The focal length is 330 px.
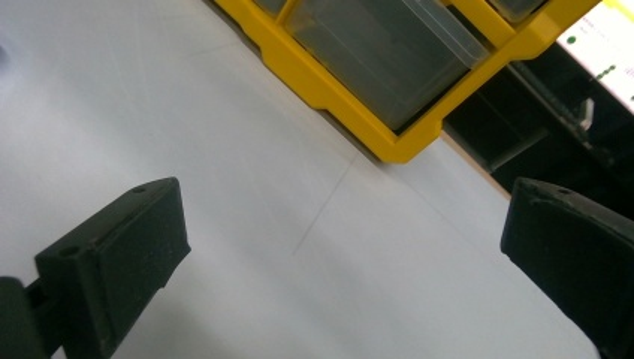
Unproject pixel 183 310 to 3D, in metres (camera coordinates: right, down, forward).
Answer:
(-0.046, 0.045, 0.111)

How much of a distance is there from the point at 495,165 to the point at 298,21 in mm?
1525

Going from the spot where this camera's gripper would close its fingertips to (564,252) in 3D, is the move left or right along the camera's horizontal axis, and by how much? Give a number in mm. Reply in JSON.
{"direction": "right", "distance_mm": 46}

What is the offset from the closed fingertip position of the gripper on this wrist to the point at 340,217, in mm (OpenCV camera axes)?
(5, 13, 76)

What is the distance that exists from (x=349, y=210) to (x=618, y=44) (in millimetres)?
1525

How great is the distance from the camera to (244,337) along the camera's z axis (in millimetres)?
118

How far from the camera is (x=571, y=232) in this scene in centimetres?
6.9

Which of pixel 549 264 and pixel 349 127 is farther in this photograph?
pixel 349 127

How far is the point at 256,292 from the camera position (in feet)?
0.430

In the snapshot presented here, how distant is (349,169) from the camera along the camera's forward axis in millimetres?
224

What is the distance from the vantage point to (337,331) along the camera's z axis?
142 millimetres

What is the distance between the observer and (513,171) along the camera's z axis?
1462 millimetres

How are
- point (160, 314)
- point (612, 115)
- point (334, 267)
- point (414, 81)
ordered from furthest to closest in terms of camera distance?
1. point (612, 115)
2. point (414, 81)
3. point (334, 267)
4. point (160, 314)

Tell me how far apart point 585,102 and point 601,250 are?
1.664 m

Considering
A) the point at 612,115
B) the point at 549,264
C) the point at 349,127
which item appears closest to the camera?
the point at 549,264

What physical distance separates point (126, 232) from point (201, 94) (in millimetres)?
134

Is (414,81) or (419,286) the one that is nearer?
(419,286)

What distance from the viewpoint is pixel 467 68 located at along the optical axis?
0.197 meters

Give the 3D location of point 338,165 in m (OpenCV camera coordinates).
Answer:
(0.016, -0.010, 0.220)

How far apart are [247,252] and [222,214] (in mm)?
20

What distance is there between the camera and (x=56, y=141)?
11.8cm

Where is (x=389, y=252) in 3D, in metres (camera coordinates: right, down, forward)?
(0.045, 0.043, 0.197)

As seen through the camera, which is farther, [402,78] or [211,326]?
[402,78]

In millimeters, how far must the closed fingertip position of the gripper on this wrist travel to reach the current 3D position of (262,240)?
52

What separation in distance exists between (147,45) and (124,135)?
0.069m

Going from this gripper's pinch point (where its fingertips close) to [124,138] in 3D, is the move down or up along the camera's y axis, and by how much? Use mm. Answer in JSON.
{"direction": "up", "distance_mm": 26}

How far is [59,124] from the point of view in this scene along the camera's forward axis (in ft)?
0.403
